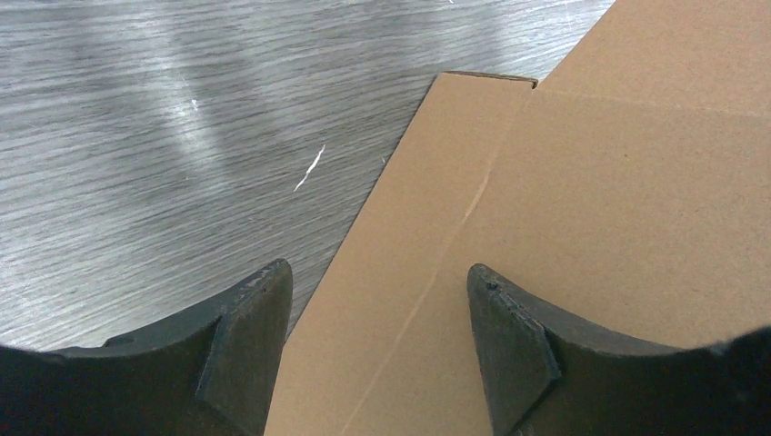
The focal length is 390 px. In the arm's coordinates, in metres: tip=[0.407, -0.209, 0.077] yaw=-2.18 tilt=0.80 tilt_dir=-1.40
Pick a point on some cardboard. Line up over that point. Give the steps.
Cardboard: at (585, 182)
Where the gripper would land: (309, 224)
Error right in the picture ~ 0.056 m
Error up in the picture ~ 0.034 m
Picture right, in the arm's axes = (cos(yaw), sin(yaw)) = (cos(-2.18), sin(-2.18)) = (-0.572, -0.820)
Picture up, in the arm's axes = (-sin(yaw), cos(yaw)) = (0.820, -0.572)
Move = error right * picture right + error up * picture up = 0.056 * (-0.572, -0.820) + 0.034 * (0.820, -0.572) = (-0.004, -0.065) m
Target = tip + move = (0.407, -0.209) + (-0.004, -0.065) = (0.403, -0.274) m
Distance to move = sqrt((-0.004)**2 + (-0.065)**2) = 0.065 m
Lined up before the move (within 0.02 m)? 0.065 >= 0.02, so no
